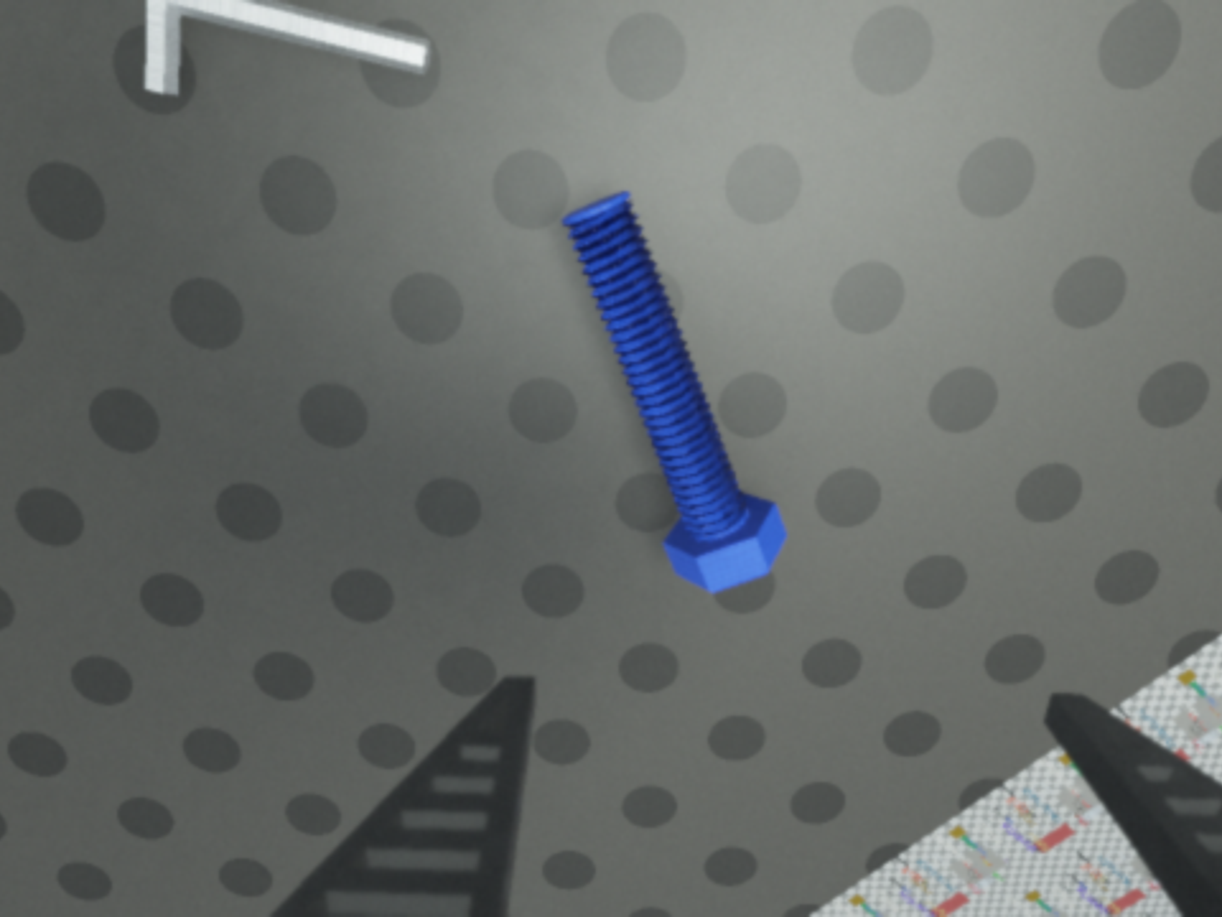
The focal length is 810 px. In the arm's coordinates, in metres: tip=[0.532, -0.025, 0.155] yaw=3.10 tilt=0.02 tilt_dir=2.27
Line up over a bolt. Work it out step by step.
Bolt: pixel (673, 406)
Going straight down, the gripper lands at: (690, 393)
Offset right in the picture ≈ -0.005 m
Offset up in the picture ≈ -0.002 m
Picture right, in the arm's axes = (cos(yaw), sin(yaw)) = (cos(3.10), sin(3.10)) = (-0.999, 0.042)
Picture up, in the arm's axes = (-sin(yaw), cos(yaw)) = (-0.042, -0.999)
Move = offset right * picture right + offset up * picture up = -0.005 * (-0.999, 0.042) + (-0.002) * (-0.042, -0.999) = (0.005, 0.002) m
Goal = tip + move = (0.532, -0.025) + (0.005, 0.002) = (0.537, -0.023) m
Distance to move = sqrt(0.005^2 + 0.002^2) = 0.005 m
Lined up before moving (within 0.02 m)? 0.005 < 0.02, so yes
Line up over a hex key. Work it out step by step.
Hex key: pixel (276, 26)
Going straight down, the gripper lands at: (690, 393)
Offset right in the picture ≈ -0.107 m
Offset up in the picture ≈ 0.089 m
Picture right, in the arm's axes = (cos(yaw), sin(yaw)) = (cos(3.10), sin(3.10)) = (-0.999, 0.042)
Picture up, in the arm's axes = (-sin(yaw), cos(yaw)) = (-0.042, -0.999)
Move = offset right * picture right + offset up * picture up = -0.107 * (-0.999, 0.042) + 0.089 * (-0.042, -0.999) = (0.103, -0.093) m
Goal = tip + move = (0.532, -0.025) + (0.103, -0.093) = (0.635, -0.118) m
Distance to move = sqrt(0.103^2 + (-0.093)^2) = 0.139 m
Lined up before moving (within 0.02 m)? 0.139 >= 0.02, so no
